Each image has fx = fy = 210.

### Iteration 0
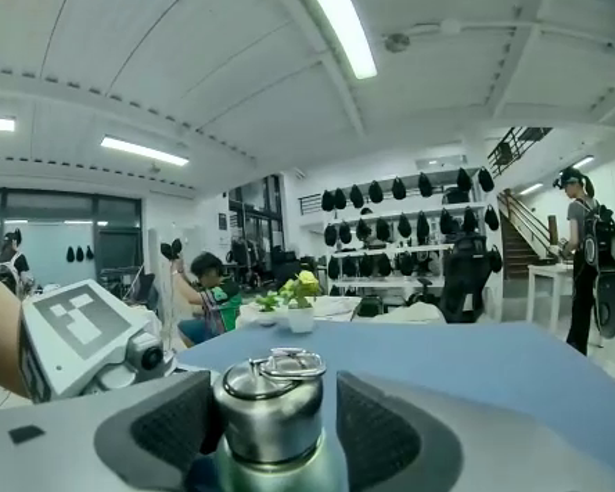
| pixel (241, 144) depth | 3.03 meters |
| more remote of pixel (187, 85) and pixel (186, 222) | pixel (186, 222) |
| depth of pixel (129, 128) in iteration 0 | 1.90 meters |
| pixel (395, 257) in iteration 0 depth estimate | 2.32 meters |

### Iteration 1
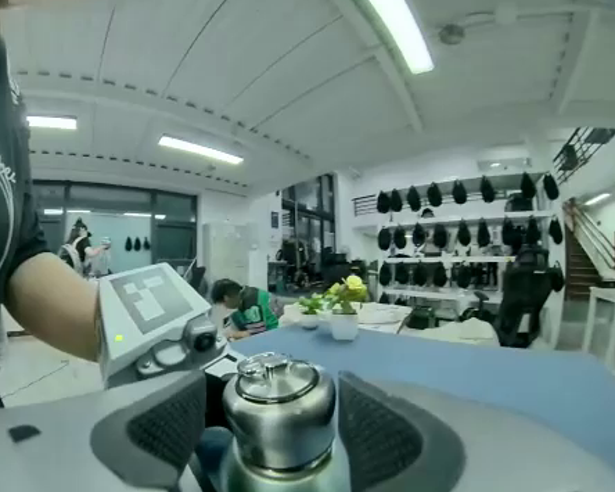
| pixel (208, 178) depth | 4.04 meters |
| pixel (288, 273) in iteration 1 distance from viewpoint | 5.61 meters |
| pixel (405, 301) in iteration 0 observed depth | 2.50 meters |
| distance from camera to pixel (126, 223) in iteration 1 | 3.04 meters |
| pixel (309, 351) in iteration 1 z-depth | 0.42 meters |
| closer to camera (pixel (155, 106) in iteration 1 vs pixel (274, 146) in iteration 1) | pixel (155, 106) in iteration 1 |
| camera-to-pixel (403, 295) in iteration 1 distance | 2.24 meters |
